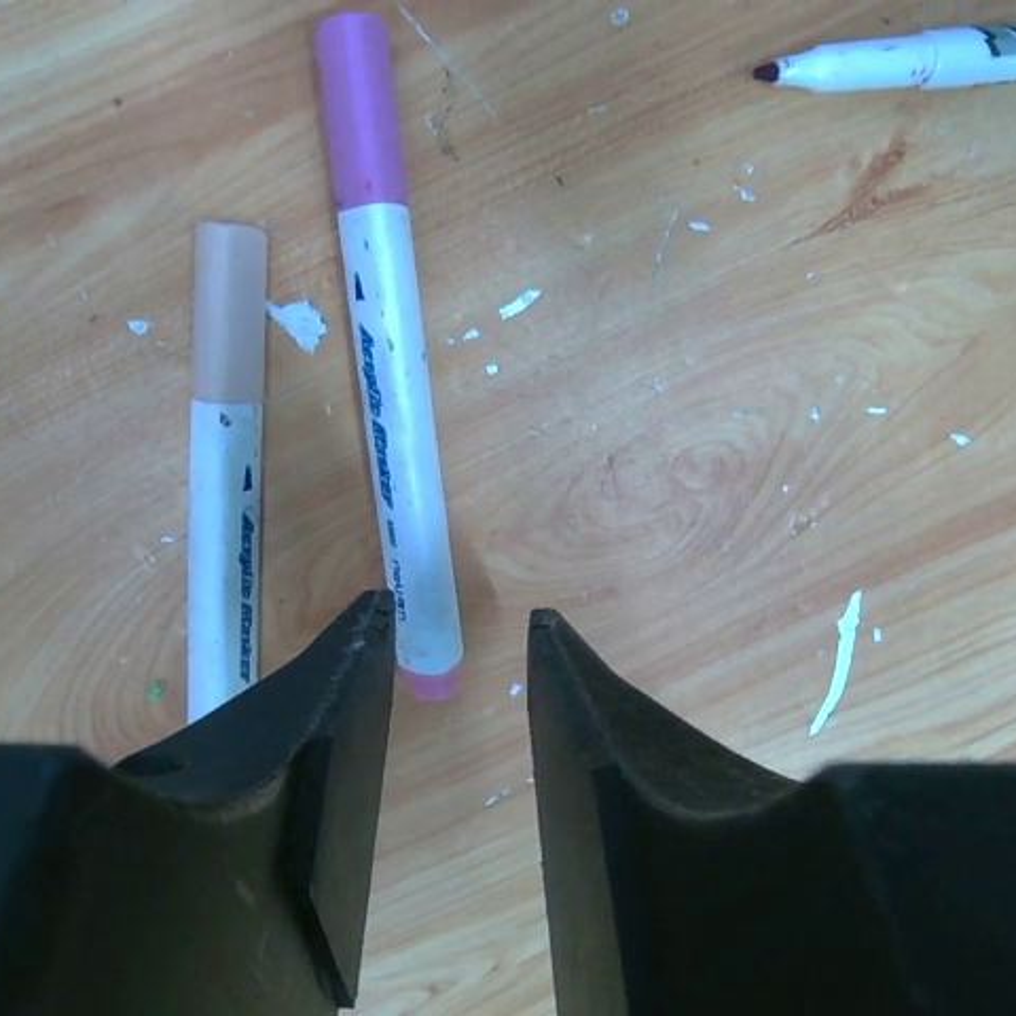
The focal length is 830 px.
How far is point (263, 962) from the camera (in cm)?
6.5
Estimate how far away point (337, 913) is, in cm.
8.7
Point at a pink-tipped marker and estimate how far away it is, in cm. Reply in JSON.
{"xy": [360, 121], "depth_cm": 14.0}
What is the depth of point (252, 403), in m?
0.149
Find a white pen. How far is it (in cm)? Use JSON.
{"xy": [229, 248], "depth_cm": 14.0}
